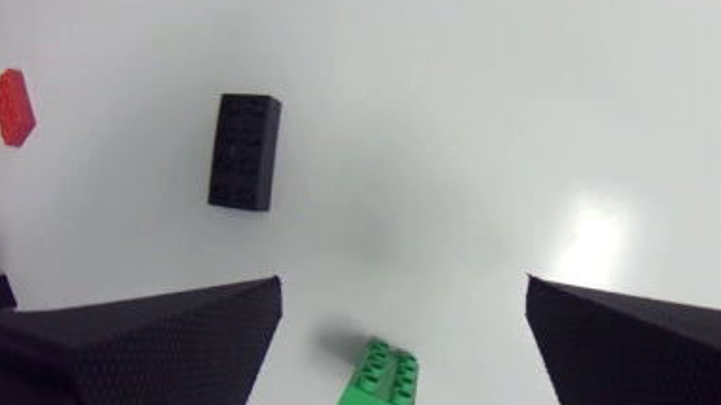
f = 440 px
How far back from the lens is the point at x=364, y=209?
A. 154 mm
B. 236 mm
B
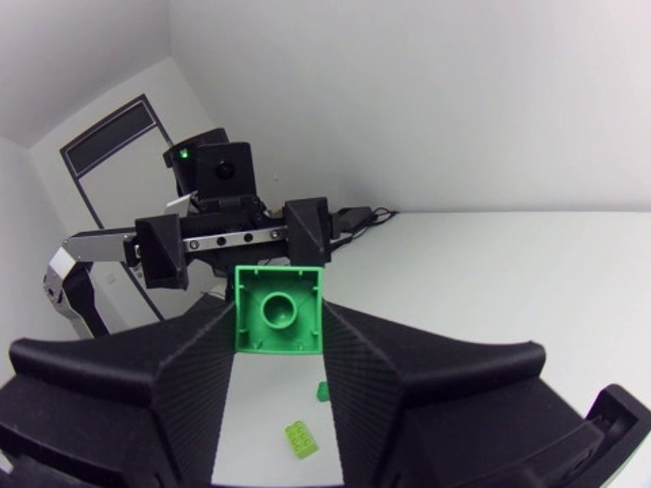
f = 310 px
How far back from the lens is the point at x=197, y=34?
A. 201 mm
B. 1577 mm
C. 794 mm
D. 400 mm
B
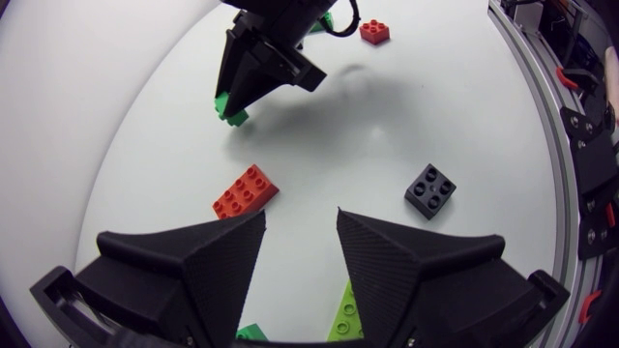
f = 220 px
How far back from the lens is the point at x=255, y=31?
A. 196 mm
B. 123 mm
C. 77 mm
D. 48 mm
A
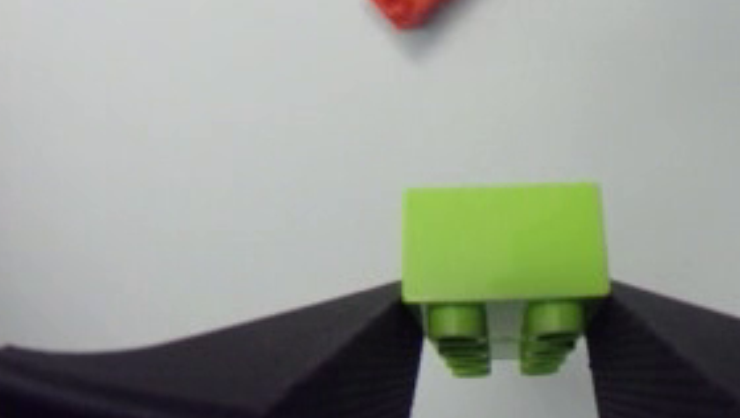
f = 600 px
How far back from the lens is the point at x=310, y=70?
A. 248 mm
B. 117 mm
A
